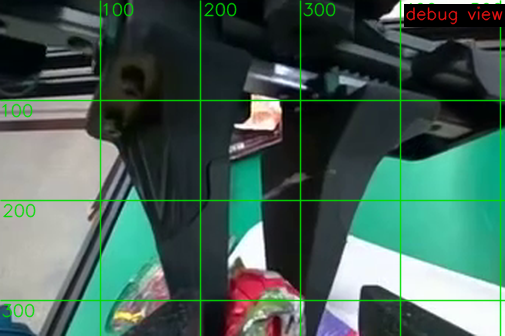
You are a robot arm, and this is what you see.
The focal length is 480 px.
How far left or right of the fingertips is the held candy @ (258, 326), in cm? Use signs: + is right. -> -0.4
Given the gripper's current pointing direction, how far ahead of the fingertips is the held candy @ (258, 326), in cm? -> 0.6
